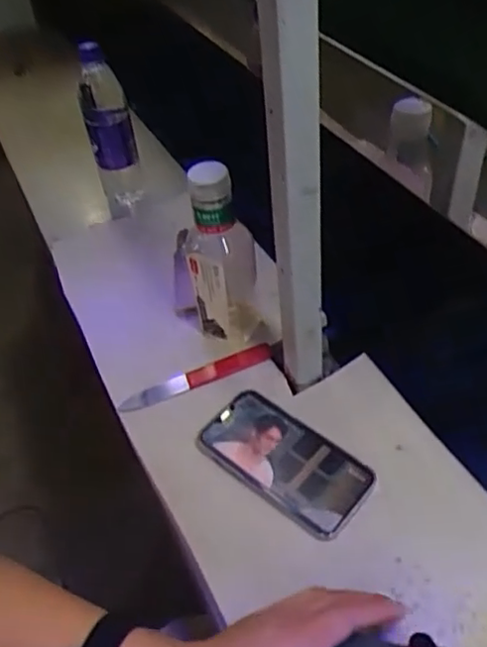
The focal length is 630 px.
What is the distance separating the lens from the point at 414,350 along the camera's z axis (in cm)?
80.5

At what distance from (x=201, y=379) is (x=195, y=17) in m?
0.51

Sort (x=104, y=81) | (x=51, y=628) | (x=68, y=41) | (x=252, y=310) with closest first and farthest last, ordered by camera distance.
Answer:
(x=51, y=628) → (x=252, y=310) → (x=104, y=81) → (x=68, y=41)

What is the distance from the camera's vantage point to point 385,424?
0.62m

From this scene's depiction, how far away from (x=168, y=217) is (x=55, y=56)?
631 mm

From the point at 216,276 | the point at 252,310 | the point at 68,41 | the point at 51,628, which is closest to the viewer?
the point at 51,628

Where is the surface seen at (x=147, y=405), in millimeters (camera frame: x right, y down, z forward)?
(-99, 85, 661)

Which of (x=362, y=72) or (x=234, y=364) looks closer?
(x=362, y=72)

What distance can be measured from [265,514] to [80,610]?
0.19 metres

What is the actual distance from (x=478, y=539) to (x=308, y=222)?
302mm

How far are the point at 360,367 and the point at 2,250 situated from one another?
62.4 centimetres

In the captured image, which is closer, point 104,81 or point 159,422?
point 159,422

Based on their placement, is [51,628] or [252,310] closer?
[51,628]

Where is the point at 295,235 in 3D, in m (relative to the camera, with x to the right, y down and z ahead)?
(0.044, -0.075, 0.537)

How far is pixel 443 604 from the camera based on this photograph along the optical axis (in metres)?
0.50

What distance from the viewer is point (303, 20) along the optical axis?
0.42 metres

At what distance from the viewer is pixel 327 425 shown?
62.0 centimetres

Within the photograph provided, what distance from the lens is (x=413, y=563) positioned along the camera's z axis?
20.68 inches

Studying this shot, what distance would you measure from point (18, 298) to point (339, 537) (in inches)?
25.65

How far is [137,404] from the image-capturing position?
0.67m

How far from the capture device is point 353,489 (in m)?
0.57

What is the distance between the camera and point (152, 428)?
2.097 feet

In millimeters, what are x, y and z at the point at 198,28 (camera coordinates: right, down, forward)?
(-63, -415, 877)
